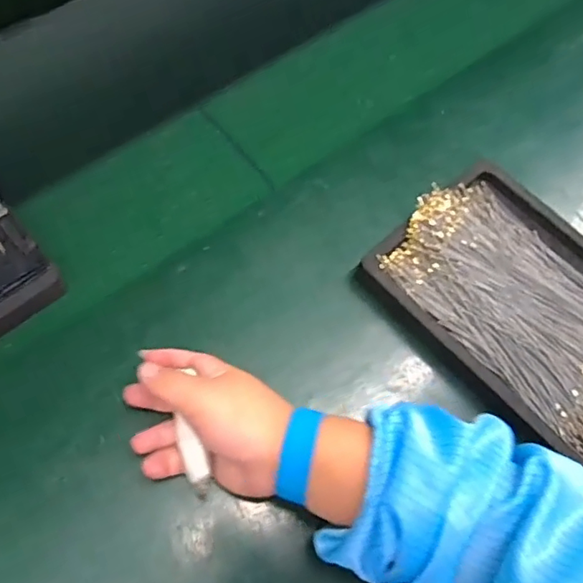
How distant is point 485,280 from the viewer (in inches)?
16.55

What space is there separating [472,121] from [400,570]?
1.305 ft

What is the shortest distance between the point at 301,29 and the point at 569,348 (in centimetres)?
124.9

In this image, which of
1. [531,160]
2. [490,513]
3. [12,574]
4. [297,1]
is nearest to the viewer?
[490,513]

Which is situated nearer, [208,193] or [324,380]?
[324,380]

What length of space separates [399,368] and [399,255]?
88 millimetres

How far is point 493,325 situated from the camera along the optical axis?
1.339 ft

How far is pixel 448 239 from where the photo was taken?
429 millimetres

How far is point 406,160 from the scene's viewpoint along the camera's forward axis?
493 mm

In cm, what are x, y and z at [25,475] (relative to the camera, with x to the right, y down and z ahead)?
(-17.9, 12.4, 34.2)

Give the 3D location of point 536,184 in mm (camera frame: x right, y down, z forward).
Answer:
(205, -88, 485)

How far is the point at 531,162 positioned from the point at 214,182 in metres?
0.274

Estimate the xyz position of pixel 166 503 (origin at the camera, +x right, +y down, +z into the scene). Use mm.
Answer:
(-84, 141, 344)

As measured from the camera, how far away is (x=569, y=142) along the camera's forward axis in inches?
20.68

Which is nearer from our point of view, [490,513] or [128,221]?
[490,513]

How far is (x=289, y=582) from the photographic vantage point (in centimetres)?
33.8

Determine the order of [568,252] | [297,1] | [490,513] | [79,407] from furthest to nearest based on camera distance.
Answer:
[297,1] > [568,252] > [79,407] > [490,513]

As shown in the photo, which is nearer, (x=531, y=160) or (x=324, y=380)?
(x=324, y=380)

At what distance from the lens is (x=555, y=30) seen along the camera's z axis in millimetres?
639

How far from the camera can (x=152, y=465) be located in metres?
0.334

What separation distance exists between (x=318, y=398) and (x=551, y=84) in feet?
1.356

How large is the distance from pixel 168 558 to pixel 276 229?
0.846 feet

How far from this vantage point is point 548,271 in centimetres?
43.7
